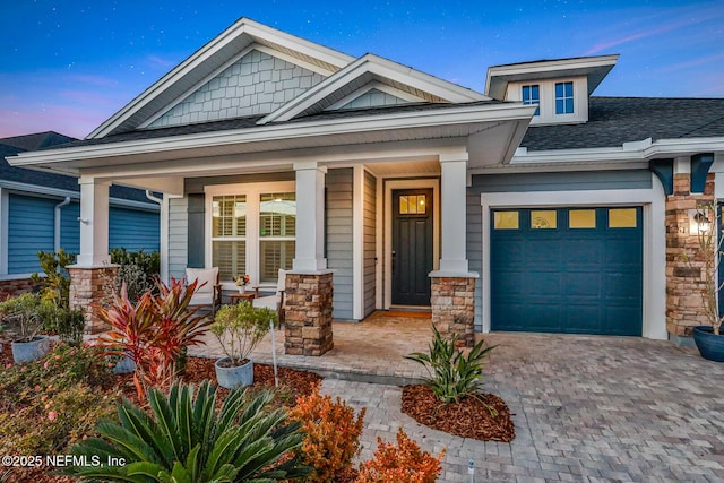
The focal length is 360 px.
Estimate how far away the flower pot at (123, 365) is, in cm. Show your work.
Edges: (112, 368), (135, 368)
Actual size ≈ 25.9 cm
Size in pixels = 135 - 112 = 23 px
Depth = focal length * actual size / size in pixels = 360 * 25.9 / 23 = 405.4 cm
